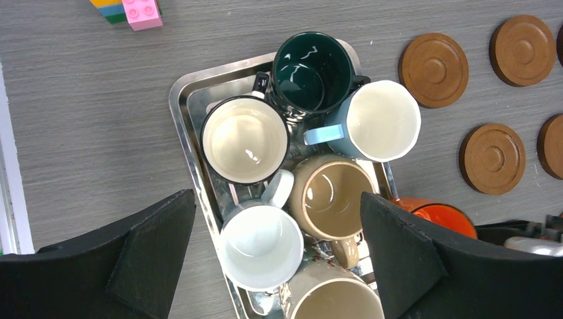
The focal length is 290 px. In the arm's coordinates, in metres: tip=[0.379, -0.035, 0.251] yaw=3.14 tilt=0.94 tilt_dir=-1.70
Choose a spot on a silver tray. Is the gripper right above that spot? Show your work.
Silver tray: pixel (206, 86)
Going straight down, the gripper lands at: (255, 186)
Offset right in the image ≈ -0.056 m
Offset up in the image ≈ 0.126 m
Image right, in the arm's axes = (cos(yaw), sin(yaw)) = (cos(3.14), sin(3.14)) = (-1.000, 0.002)
Image up, in the arm's axes = (-sin(yaw), cos(yaw)) = (-0.002, -1.000)
Move = offset right × image right + offset up × image up = -0.056 × (-1.000, 0.002) + 0.126 × (-0.002, -1.000) = (0.056, -0.126) m
Goal = tip + move = (0.379, -0.035) + (0.056, -0.126) = (0.435, -0.161) m
Length of the move = √(0.056² + (-0.126)²) = 0.138 m
Lined up (within 0.02 m)? 0.138 ≥ 0.02, so no
